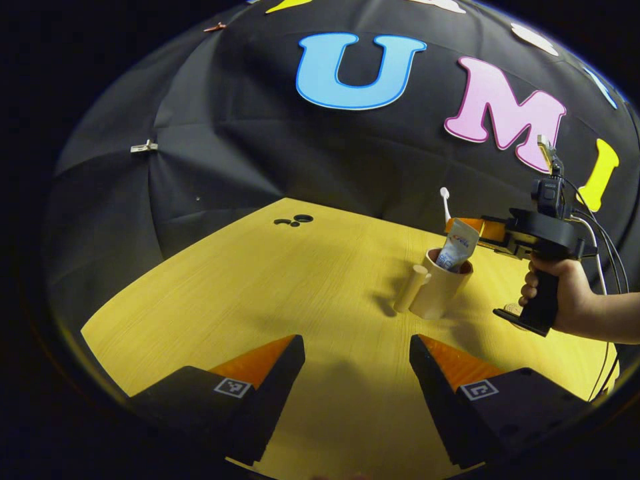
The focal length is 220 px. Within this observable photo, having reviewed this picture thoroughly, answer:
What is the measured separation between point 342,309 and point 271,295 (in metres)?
0.15

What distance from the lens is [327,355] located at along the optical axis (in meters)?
0.31

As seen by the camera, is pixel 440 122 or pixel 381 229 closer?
pixel 440 122

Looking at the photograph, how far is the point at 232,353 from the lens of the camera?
0.954 feet

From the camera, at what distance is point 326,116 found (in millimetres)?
516

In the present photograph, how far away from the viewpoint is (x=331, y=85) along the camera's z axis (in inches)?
17.05

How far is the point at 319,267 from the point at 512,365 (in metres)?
0.54

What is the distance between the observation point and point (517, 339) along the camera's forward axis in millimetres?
286

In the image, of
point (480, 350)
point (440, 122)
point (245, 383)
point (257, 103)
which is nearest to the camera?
point (245, 383)

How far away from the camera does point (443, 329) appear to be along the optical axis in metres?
0.35

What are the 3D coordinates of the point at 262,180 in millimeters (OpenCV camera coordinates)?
(-209, -235, 707)

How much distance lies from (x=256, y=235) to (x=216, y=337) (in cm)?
38.4

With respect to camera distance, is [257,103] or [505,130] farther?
[257,103]

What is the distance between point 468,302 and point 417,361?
0.44 metres

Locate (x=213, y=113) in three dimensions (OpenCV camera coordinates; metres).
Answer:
(-0.417, -0.510, 0.567)

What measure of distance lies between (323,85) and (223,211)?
624 mm

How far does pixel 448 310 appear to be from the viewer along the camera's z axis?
0.40 metres

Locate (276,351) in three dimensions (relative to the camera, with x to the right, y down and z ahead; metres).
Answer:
(-0.031, 0.078, 0.115)

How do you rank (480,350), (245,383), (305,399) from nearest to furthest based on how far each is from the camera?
(245,383) < (305,399) < (480,350)

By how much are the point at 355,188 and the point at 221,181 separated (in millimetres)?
496

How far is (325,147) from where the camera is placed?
1.892ft

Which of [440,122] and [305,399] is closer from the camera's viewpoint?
[305,399]

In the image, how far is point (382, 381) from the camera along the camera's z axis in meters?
0.26
